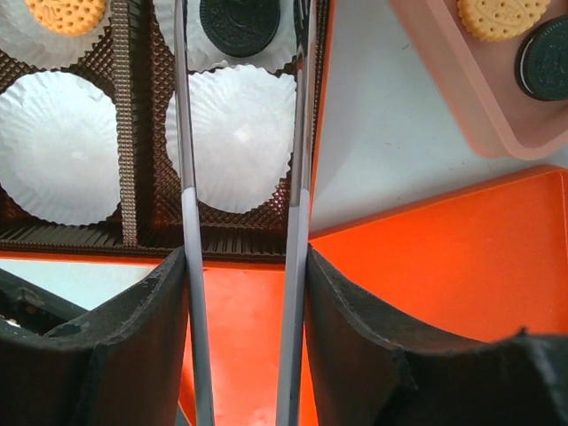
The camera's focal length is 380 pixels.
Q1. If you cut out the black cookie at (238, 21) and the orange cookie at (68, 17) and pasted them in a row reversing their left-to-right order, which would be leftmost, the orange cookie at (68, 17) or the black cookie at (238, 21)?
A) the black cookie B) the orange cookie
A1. A)

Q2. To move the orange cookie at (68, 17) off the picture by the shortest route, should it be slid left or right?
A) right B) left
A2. B)

